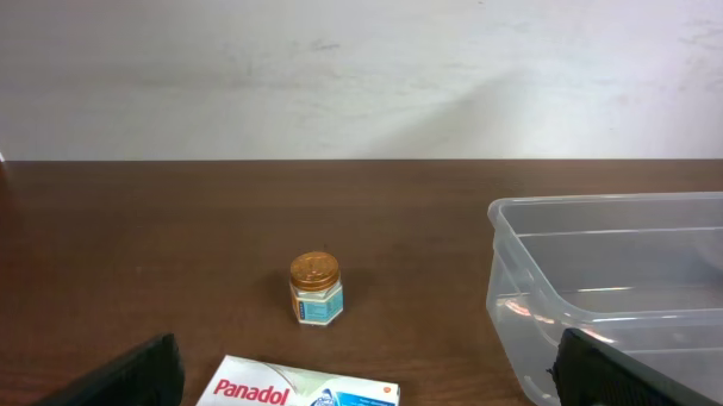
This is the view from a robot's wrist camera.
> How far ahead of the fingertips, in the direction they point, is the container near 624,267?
22.5 centimetres
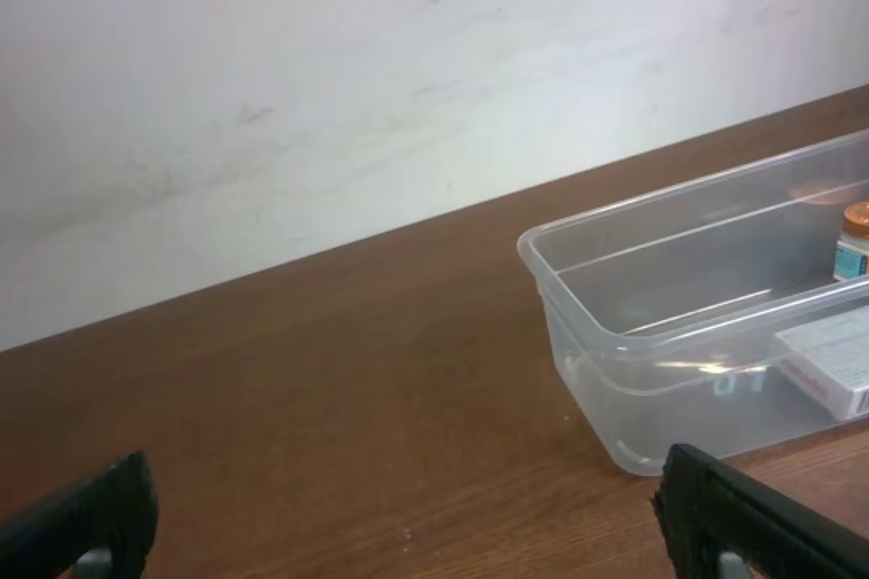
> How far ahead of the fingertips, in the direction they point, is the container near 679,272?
24.8 centimetres
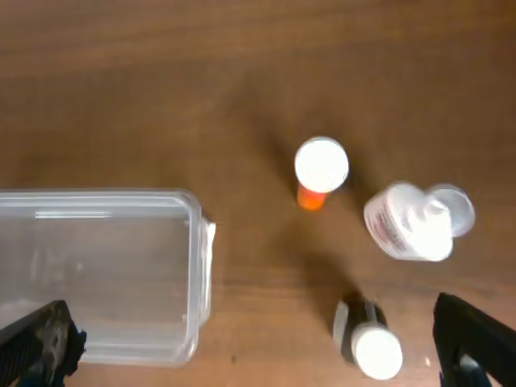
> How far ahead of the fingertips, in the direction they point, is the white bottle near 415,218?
13.3 centimetres
